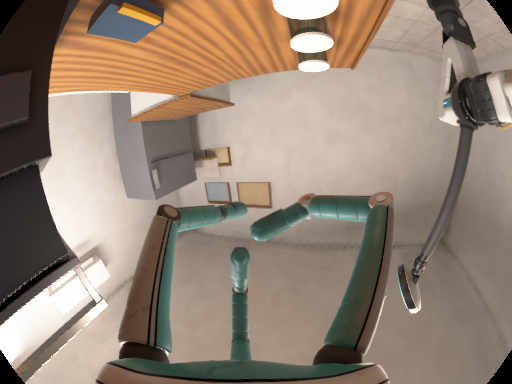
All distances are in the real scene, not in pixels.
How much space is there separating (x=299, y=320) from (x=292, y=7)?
7.012 feet

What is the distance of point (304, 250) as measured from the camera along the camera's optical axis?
266.1 centimetres

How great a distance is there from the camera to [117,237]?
2.036 meters

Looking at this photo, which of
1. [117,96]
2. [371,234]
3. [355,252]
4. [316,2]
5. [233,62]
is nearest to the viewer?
[371,234]

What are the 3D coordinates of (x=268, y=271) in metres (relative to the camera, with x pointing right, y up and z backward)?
(0.171, -1.089, -2.314)

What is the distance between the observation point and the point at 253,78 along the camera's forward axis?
2218mm

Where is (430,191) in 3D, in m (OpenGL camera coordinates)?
(2.648, 0.008, -1.840)

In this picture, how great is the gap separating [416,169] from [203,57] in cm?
282.0

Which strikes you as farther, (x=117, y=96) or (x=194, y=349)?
(x=117, y=96)

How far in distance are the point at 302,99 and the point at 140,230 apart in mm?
3103

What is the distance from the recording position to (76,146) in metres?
1.397

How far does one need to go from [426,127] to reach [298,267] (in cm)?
273.6

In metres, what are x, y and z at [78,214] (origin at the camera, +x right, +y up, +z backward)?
(-2.207, -0.280, -1.466)

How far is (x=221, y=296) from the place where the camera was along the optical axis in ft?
6.338

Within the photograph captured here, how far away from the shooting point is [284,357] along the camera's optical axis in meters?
1.124

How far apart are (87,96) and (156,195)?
173.9 centimetres

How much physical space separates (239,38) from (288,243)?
286.4 cm

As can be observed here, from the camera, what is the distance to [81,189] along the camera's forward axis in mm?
1517

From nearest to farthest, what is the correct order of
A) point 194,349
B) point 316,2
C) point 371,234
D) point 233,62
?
point 371,234 → point 316,2 → point 233,62 → point 194,349

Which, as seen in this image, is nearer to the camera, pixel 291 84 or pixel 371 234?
pixel 371 234

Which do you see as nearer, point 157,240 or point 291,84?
point 157,240

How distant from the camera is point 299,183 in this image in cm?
253.0

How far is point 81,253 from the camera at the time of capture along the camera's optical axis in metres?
1.443
